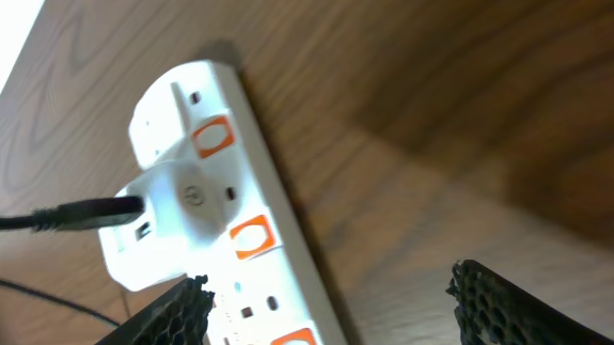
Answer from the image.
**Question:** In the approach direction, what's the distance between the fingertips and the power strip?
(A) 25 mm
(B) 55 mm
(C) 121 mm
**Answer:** B

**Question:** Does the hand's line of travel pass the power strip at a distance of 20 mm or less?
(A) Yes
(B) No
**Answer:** B

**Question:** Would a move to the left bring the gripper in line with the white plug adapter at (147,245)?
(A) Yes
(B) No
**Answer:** A

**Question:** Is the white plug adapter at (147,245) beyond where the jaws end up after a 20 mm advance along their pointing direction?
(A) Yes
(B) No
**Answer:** A

